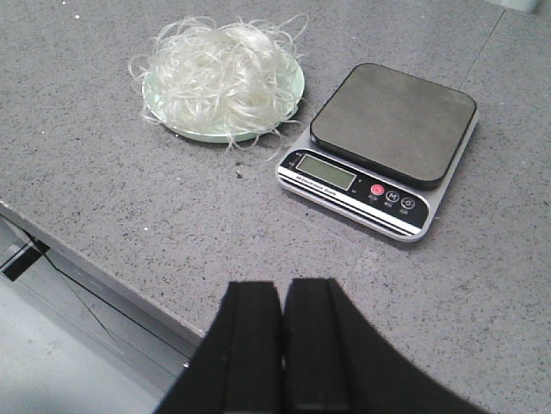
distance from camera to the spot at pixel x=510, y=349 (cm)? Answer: Depth: 32.0 centimetres.
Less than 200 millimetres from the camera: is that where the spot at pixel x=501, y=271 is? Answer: No.
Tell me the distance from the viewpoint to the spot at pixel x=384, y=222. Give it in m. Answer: Maybe 0.365 metres.
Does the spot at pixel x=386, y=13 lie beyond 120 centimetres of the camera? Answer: No.
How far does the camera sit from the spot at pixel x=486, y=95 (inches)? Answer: The camera is 19.9 inches from the spot at pixel x=486, y=95.
